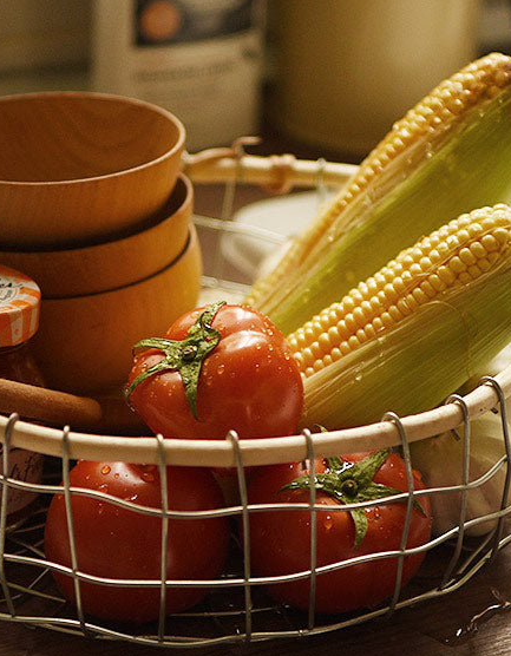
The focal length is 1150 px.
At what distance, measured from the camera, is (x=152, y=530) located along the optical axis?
51 centimetres

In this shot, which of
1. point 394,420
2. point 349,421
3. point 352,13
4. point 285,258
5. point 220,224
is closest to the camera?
point 394,420

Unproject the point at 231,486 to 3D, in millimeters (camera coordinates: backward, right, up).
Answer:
(-559, -12, -77)

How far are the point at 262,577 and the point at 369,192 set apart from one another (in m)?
0.24

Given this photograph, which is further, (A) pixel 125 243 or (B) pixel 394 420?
(A) pixel 125 243

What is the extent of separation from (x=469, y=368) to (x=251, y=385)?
0.13 metres

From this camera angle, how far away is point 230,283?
0.85m

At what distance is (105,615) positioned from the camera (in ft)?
1.74

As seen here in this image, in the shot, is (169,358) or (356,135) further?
(356,135)

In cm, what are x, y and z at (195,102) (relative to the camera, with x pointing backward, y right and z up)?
(-112, -6, 22)

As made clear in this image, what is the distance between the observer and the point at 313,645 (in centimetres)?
54

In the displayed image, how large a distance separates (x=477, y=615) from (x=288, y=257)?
0.24 metres

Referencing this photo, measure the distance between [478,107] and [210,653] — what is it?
33cm

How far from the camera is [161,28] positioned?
42.0 inches

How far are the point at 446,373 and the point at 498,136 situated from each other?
150mm

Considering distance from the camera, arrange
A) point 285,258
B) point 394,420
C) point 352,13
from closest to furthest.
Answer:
1. point 394,420
2. point 285,258
3. point 352,13

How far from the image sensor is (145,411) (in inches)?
20.3

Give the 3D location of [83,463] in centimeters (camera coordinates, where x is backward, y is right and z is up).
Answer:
(-54, -8, -6)

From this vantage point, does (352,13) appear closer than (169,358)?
No

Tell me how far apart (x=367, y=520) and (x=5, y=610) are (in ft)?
0.59

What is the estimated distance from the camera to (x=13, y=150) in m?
0.67

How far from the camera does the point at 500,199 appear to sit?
2.14 ft

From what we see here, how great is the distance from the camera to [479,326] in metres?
0.57
